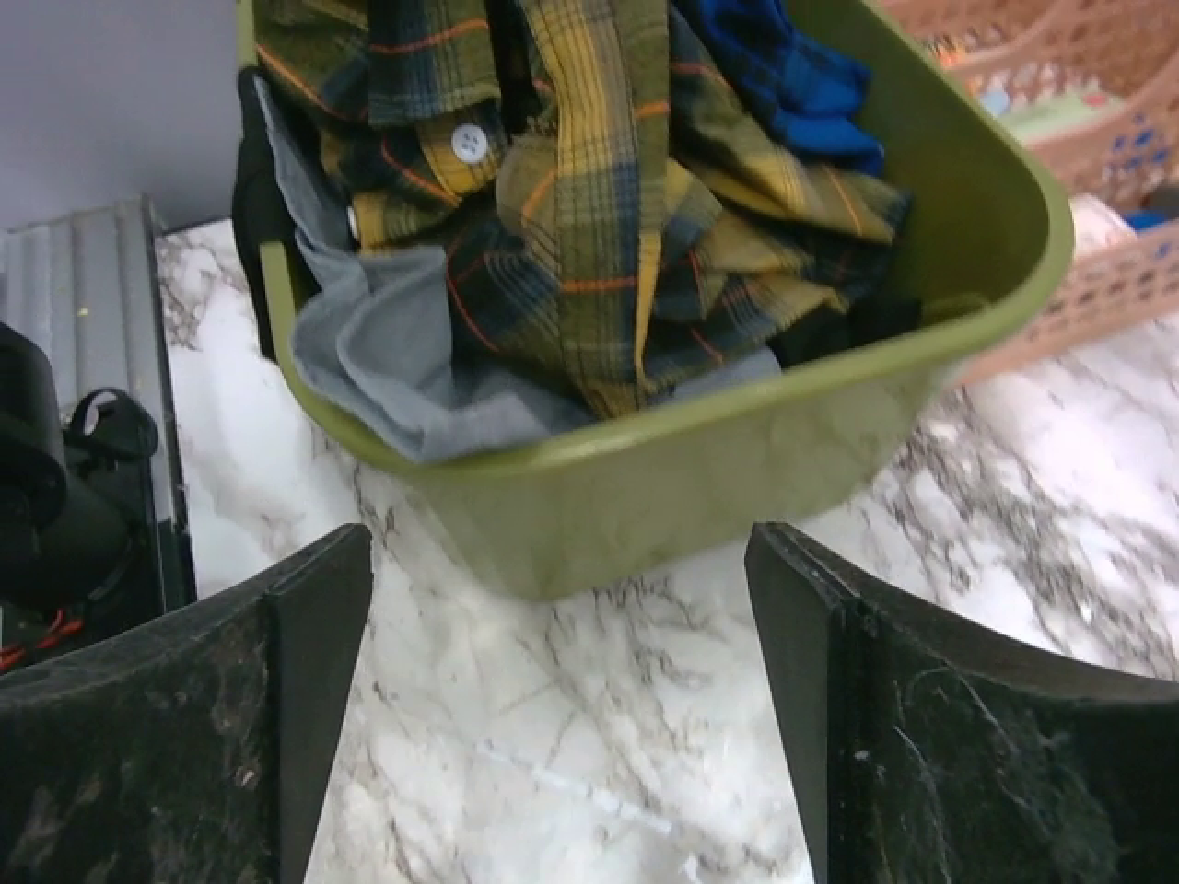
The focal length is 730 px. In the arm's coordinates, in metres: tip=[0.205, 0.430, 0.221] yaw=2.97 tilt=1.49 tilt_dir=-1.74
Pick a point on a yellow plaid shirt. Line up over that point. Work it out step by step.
Yellow plaid shirt: at (632, 234)
Going straight down, the gripper lands at: (582, 752)
Offset right in the picture: about 0.021 m
Offset up in the picture: about 0.118 m
Picture right, in the arm's axes = (cos(yaw), sin(yaw)) = (cos(2.97), sin(2.97)) = (-0.985, 0.171)
Picture up, in the arm's axes = (-sin(yaw), cos(yaw)) = (-0.171, -0.985)
Move = offset right * picture right + offset up * picture up = 0.021 * (-0.985, 0.171) + 0.118 * (-0.171, -0.985) = (-0.041, -0.113) m
Goal = tip + move = (0.205, 0.430) + (-0.041, -0.113) = (0.164, 0.317) m
Length of the move = sqrt((-0.041)^2 + (-0.113)^2) = 0.120 m
Lined up before moving (within 0.02 m)? 0.120 >= 0.02, so no
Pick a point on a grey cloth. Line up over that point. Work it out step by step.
Grey cloth: at (371, 339)
Going straight down, the gripper lands at: (582, 752)
Offset right in the picture: about -0.059 m
Offset up in the picture: about 0.082 m
Picture right, in the arm's axes = (cos(yaw), sin(yaw)) = (cos(2.97), sin(2.97)) = (-0.985, 0.171)
Picture up, in the arm's axes = (-sin(yaw), cos(yaw)) = (-0.171, -0.985)
Move = offset right * picture right + offset up * picture up = -0.059 * (-0.985, 0.171) + 0.082 * (-0.171, -0.985) = (0.044, -0.091) m
Goal = tip + move = (0.205, 0.430) + (0.044, -0.091) = (0.249, 0.339) m
Length of the move = sqrt(0.044^2 + (-0.091)^2) = 0.101 m
Lined up before moving (within 0.02 m)? 0.101 >= 0.02, so no
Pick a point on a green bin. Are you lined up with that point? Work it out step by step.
Green bin: at (559, 516)
Going straight down, the gripper lands at: (582, 752)
Offset right in the picture: about -0.005 m
Offset up in the picture: about 0.050 m
Picture right, in the arm's axes = (cos(yaw), sin(yaw)) = (cos(2.97), sin(2.97)) = (-0.985, 0.171)
Picture up, in the arm's axes = (-sin(yaw), cos(yaw)) = (-0.171, -0.985)
Move = offset right * picture right + offset up * picture up = -0.005 * (-0.985, 0.171) + 0.050 * (-0.171, -0.985) = (-0.004, -0.050) m
Goal = tip + move = (0.205, 0.430) + (-0.004, -0.050) = (0.201, 0.380) m
Length of the move = sqrt((-0.004)^2 + (-0.050)^2) = 0.050 m
Lined up (within 0.02 m)? 0.050 >= 0.02, so no
